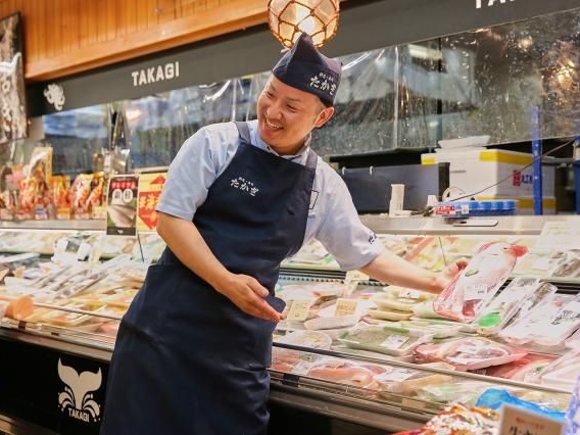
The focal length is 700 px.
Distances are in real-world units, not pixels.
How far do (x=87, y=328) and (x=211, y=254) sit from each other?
4.40 ft

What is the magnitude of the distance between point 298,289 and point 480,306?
1.08 metres

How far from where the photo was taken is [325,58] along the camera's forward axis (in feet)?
6.90

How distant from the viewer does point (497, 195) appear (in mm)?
4367

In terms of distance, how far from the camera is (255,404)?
2174 millimetres

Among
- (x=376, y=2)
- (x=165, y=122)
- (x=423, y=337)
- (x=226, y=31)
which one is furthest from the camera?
(x=165, y=122)

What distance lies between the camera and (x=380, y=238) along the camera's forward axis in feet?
10.8

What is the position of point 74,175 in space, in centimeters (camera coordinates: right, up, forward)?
(-248, 49, 812)

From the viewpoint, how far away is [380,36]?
3.99m

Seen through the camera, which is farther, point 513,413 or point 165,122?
point 165,122

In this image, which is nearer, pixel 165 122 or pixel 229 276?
pixel 229 276

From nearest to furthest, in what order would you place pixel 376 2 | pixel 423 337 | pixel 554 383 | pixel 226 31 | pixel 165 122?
pixel 554 383
pixel 423 337
pixel 376 2
pixel 226 31
pixel 165 122

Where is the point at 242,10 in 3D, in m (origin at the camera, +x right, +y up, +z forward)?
(-0.31, 1.33, 4.53)

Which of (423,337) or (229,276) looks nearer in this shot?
(229,276)

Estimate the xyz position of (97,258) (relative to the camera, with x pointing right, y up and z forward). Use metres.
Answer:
(-1.16, -0.25, 4.24)

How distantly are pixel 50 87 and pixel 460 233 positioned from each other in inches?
184

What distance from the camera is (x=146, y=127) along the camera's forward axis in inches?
278

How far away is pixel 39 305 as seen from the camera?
3499mm

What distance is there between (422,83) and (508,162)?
1285 mm

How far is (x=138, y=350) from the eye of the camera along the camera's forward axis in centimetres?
215

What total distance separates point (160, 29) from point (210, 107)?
4.67 feet

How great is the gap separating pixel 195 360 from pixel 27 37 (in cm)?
540

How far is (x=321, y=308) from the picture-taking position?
3004 millimetres
